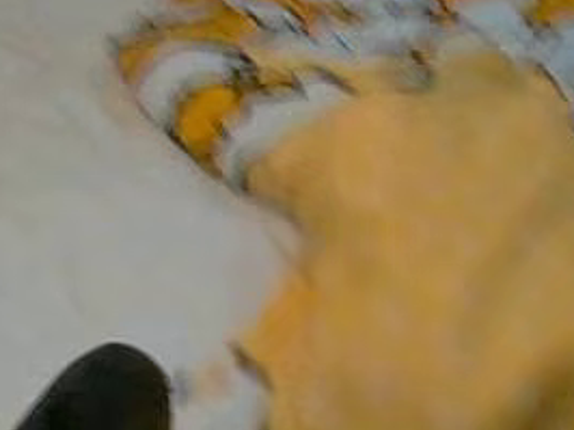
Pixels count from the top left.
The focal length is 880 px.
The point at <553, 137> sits 39.8cm from the camera.
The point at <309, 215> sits 43.3cm from the camera.
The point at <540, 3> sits 75.8cm from the camera.
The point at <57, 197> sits 57.3cm from the camera.
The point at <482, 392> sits 27.1cm from the camera.
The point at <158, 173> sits 58.0cm from the camera.
